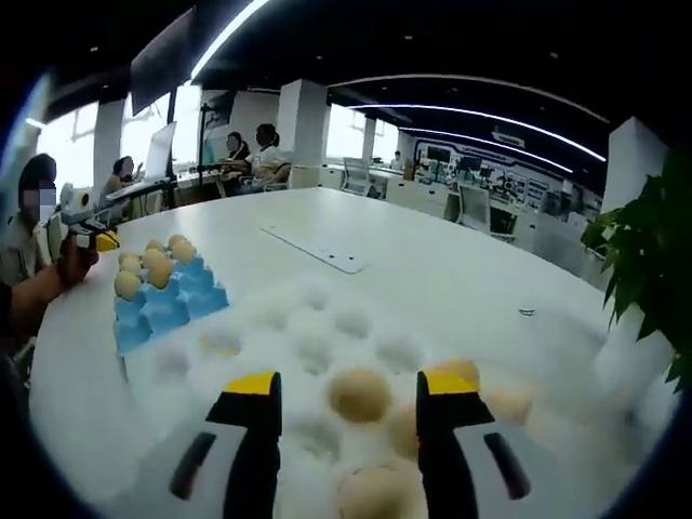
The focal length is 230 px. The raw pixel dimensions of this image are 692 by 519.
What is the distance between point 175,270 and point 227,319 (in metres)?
0.14

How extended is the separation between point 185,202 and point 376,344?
2.31 m

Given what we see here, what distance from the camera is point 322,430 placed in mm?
109

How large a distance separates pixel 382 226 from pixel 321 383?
1.686ft

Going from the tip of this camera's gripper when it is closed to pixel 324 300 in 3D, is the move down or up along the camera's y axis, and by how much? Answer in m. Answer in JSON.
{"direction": "up", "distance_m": 0.022}

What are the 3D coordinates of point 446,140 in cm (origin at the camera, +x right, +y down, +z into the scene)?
(259.9, -346.8, 505.6)

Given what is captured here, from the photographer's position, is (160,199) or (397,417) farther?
(160,199)

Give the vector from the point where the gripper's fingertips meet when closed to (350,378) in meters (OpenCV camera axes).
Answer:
(-0.011, 0.016, 0.006)

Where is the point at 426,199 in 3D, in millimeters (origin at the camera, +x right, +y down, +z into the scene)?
(859, -770, 2370)

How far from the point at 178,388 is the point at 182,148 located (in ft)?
15.12

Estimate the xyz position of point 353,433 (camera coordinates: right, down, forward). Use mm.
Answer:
(2, 98, 110)

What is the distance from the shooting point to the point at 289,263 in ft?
1.19

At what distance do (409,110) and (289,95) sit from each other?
3057mm

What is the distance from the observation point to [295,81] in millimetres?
3200

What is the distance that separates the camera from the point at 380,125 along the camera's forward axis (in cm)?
536.6

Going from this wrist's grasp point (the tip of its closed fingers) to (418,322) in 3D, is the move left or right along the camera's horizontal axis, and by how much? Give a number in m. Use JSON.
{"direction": "right", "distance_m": 0.072}

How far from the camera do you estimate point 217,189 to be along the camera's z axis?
6.361 feet

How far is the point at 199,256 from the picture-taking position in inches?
10.80

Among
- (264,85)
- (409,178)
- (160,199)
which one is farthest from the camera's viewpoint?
(264,85)

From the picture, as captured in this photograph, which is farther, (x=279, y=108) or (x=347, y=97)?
(x=347, y=97)

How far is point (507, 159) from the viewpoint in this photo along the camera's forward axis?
4158 millimetres

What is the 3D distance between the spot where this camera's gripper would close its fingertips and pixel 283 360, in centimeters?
6.8

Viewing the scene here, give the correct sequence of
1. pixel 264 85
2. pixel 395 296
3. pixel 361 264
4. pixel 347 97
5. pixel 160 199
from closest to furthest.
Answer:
pixel 395 296 → pixel 361 264 → pixel 160 199 → pixel 264 85 → pixel 347 97

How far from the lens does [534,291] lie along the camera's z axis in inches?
14.29

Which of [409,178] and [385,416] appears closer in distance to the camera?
[385,416]

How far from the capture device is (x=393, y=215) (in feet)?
2.42
